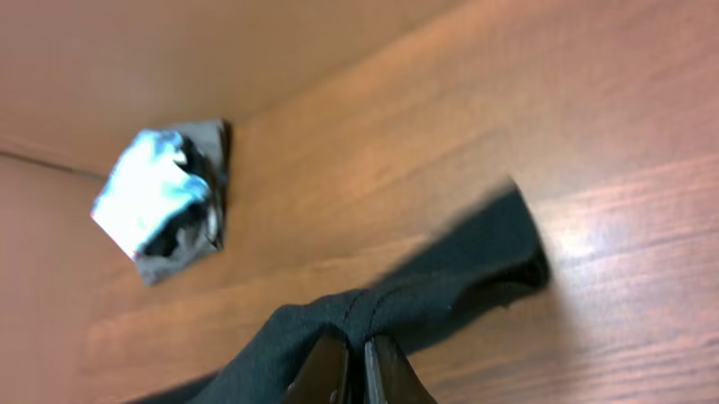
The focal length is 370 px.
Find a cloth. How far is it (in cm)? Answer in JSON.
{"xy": [158, 209], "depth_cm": 67.4}
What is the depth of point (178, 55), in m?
0.642
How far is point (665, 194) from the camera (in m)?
0.371
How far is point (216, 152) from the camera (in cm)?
77.9
